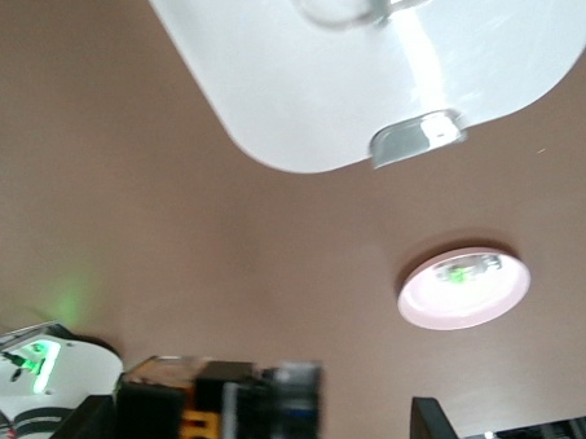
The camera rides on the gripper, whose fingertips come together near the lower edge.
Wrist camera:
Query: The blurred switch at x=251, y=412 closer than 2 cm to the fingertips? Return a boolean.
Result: true
